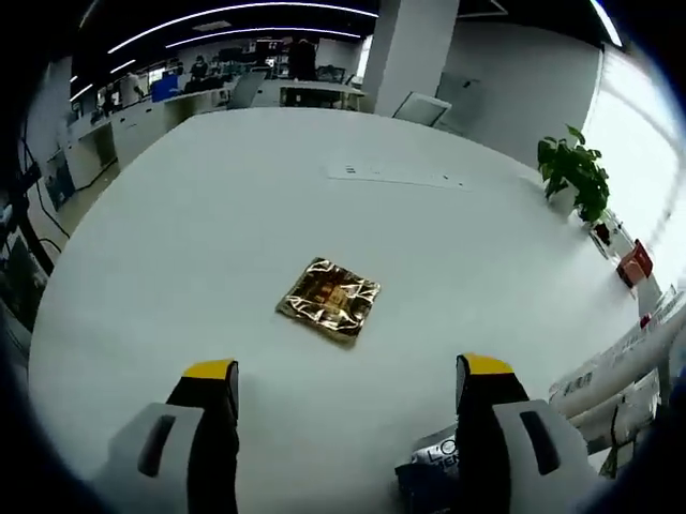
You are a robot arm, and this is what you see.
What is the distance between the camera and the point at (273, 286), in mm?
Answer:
175 mm
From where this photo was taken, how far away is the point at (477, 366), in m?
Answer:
0.080 m
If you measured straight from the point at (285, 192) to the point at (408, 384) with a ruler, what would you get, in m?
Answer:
0.250 m
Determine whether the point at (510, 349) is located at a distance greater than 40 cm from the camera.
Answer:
no
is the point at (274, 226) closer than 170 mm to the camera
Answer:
no
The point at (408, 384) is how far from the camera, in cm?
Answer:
13.6 cm
